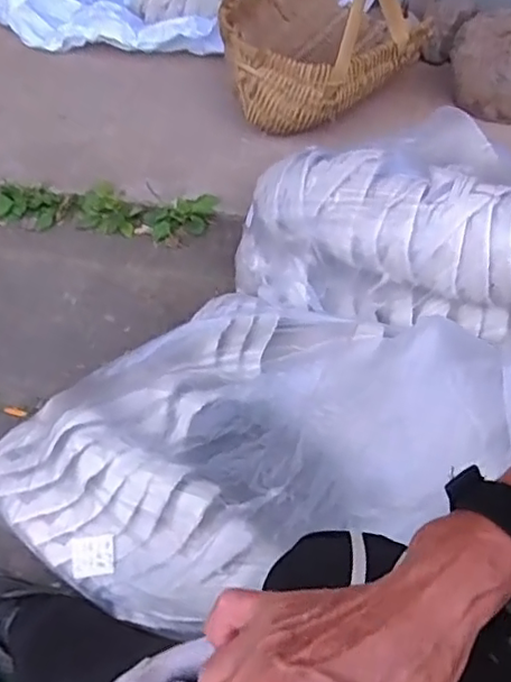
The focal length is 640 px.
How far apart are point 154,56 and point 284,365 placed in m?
1.147

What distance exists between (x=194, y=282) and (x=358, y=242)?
39.9 cm

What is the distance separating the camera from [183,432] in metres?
0.735

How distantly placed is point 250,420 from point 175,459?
0.092 m

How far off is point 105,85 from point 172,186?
483 mm

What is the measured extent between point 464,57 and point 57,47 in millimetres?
1000

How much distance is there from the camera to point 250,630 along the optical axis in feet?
1.049

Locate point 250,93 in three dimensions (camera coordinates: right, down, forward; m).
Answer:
(-0.006, -0.496, 1.292)

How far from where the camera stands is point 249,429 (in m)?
0.727

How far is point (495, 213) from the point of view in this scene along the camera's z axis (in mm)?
816

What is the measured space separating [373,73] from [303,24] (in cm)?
36.9

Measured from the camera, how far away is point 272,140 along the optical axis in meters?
1.367

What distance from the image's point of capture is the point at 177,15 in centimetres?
161.5

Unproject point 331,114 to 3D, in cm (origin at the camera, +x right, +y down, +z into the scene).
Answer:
(15.7, -46.1, 129.3)

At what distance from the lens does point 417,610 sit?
0.273m

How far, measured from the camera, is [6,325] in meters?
1.178

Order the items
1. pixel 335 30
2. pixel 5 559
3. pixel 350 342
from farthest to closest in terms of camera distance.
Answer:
pixel 335 30, pixel 5 559, pixel 350 342

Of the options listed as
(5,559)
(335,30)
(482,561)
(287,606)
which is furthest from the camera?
(335,30)

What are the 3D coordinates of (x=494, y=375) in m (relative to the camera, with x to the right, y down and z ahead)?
(0.254, 0.036, 0.654)

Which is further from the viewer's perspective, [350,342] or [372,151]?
[372,151]

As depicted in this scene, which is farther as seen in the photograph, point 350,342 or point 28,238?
point 28,238

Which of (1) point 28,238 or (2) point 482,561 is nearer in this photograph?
(2) point 482,561

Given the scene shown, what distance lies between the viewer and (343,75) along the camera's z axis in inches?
48.58
